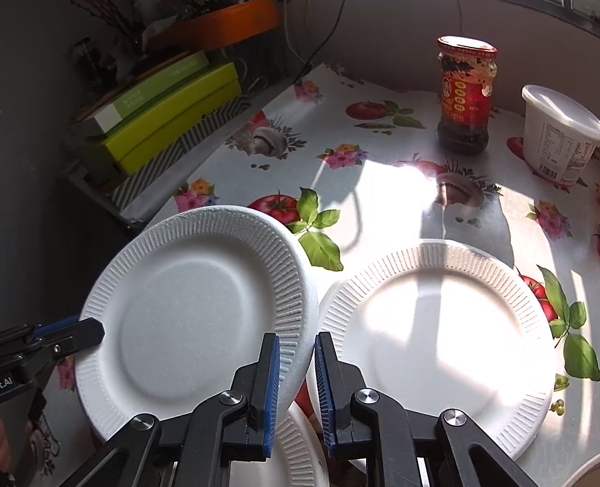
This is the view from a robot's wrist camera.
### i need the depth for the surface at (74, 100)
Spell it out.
sixty-five centimetres

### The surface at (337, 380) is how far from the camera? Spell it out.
eight centimetres

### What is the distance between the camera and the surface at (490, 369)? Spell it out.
fifteen centimetres

